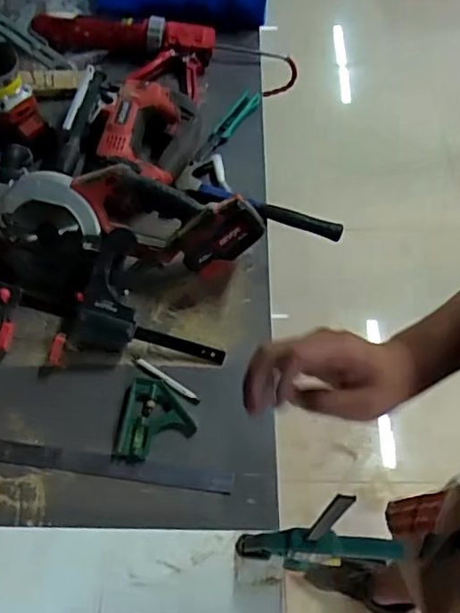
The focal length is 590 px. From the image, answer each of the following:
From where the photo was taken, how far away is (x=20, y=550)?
0.659 meters

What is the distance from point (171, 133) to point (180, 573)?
2.167ft

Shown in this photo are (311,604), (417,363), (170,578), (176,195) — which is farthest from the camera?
(311,604)

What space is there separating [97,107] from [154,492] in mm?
605

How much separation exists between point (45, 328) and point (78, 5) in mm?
637

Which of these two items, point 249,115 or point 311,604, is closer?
point 249,115

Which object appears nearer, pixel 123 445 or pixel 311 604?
pixel 123 445

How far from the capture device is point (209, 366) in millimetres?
793

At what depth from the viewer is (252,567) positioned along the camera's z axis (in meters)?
0.655

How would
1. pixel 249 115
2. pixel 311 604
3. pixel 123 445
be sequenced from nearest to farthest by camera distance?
pixel 123 445
pixel 249 115
pixel 311 604

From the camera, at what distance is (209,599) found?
63.6 centimetres

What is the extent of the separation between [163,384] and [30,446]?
0.604 ft

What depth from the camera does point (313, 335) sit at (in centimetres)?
46.7

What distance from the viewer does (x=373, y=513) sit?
4.660ft

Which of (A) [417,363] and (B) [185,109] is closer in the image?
(A) [417,363]

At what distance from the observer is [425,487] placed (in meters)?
1.415

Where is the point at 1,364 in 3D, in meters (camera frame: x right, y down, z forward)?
(-0.316, 0.080, 0.804)

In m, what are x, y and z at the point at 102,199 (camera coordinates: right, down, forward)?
(-0.172, -0.145, 0.793)

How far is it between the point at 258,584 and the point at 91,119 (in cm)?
73.6

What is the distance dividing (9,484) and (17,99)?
56.7 cm

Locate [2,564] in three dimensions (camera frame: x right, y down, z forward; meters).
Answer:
(-0.256, 0.290, 0.654)

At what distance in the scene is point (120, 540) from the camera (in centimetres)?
66.8

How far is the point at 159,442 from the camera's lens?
739mm
